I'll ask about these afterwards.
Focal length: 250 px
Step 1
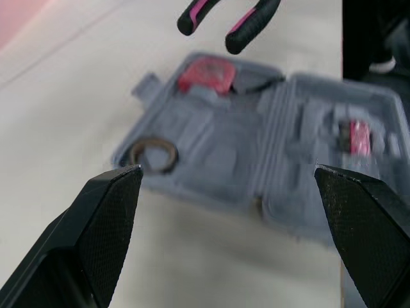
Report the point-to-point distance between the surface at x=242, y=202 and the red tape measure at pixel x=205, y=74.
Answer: 16.9 cm
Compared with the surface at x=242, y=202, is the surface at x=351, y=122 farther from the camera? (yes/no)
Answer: yes
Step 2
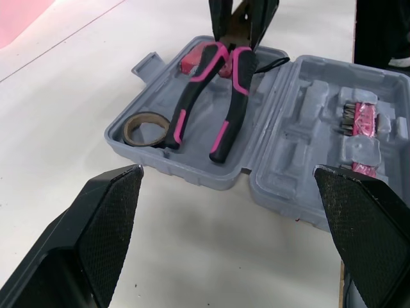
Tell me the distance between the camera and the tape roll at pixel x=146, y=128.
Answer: 23.5 cm
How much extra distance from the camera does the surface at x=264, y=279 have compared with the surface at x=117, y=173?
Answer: 7.0 cm
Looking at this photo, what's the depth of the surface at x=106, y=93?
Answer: 28.3 cm
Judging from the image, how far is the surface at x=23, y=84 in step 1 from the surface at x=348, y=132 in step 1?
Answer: 38.7 cm
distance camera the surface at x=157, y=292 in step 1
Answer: 16.2 cm
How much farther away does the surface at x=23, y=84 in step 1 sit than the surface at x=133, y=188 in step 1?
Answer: 22.4 cm
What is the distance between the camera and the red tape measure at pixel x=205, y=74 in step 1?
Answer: 30.1 cm
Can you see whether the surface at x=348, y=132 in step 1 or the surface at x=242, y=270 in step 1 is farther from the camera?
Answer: the surface at x=348, y=132 in step 1
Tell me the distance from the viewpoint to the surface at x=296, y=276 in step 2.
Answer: 15.9 cm
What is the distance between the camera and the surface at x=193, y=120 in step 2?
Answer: 24.3 cm
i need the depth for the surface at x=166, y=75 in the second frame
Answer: 28.2 cm
